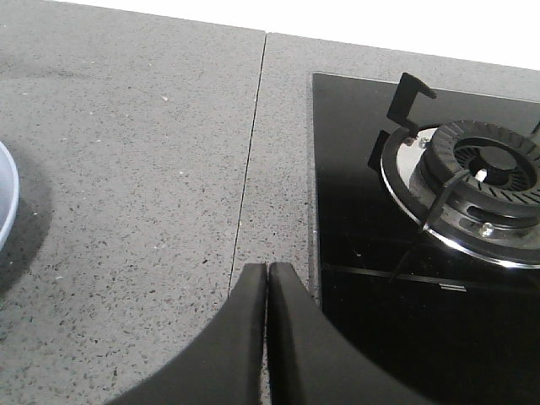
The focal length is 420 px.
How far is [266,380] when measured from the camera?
228 millimetres

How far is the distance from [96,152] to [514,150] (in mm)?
347

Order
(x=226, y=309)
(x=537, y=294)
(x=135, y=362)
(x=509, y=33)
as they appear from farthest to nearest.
(x=509, y=33)
(x=537, y=294)
(x=135, y=362)
(x=226, y=309)

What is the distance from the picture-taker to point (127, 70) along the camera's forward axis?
444 millimetres

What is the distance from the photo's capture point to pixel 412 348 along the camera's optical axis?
0.809 ft

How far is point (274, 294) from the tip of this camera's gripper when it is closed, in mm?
23

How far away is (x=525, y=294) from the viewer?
0.284 meters

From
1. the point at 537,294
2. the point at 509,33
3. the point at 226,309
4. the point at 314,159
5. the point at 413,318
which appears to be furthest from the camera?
the point at 509,33

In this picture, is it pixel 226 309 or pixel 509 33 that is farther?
pixel 509 33

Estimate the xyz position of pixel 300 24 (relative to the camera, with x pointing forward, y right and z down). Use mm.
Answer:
(541, 43, -209)

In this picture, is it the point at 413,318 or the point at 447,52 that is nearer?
the point at 413,318

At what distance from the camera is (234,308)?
0.090m

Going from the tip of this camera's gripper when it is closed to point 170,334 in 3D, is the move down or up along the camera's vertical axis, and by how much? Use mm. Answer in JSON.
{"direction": "down", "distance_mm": 55}

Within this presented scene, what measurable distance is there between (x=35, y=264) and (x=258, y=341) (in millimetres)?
234

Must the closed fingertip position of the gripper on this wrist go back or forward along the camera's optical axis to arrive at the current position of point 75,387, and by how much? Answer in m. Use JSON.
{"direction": "forward", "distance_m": 0.097}

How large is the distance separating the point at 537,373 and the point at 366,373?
0.239 meters

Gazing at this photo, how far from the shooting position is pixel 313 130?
1.307ft

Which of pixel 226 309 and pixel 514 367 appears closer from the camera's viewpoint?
pixel 226 309

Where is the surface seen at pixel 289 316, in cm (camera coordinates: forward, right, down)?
(8.7, 0.5, 2.7)

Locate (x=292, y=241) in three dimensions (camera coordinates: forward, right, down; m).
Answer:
(0.302, 0.018, 0.040)

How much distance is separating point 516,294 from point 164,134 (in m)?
0.298

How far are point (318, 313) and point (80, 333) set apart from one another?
0.195 metres

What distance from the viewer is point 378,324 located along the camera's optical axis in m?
0.256

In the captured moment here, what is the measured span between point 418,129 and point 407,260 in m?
0.146

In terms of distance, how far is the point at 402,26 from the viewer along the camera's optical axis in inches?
21.00

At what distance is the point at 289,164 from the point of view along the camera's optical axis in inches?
14.36

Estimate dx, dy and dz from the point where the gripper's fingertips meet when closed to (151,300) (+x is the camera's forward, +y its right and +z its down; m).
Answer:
(0.136, -0.070, 0.039)
